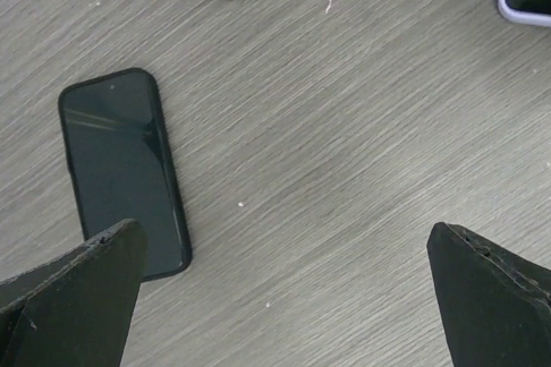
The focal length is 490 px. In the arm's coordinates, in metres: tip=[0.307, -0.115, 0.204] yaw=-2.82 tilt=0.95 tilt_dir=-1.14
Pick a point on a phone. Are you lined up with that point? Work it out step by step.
Phone: at (111, 114)
Where the gripper would land, going straight down: (338, 217)
Offset right in the picture: about -0.161 m
Offset up in the picture: about 0.073 m
Picture right, in the arm's axes = (cos(yaw), sin(yaw)) = (cos(-2.82), sin(-2.82)) = (-0.949, -0.316)
Picture up, in the arm's axes = (-sin(yaw), cos(yaw)) = (0.316, -0.949)
Move = offset right * picture right + offset up * picture up = -0.161 * (-0.949, -0.316) + 0.073 * (0.316, -0.949) = (0.176, -0.018) m
Goal = tip + move = (0.307, -0.115) + (0.176, -0.018) = (0.483, -0.133) m
Length of the move = sqrt(0.176^2 + (-0.018)^2) = 0.177 m
Lined up (within 0.02 m)? 0.177 >= 0.02, so no
